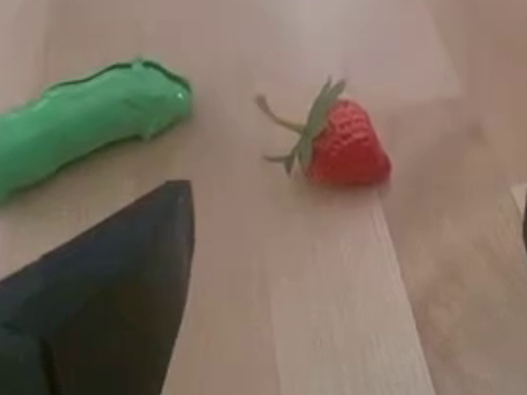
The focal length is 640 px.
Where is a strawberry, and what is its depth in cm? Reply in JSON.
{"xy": [338, 157], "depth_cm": 23.3}
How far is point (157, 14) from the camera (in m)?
0.326
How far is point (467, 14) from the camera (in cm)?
30.2
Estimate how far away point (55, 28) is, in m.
0.327
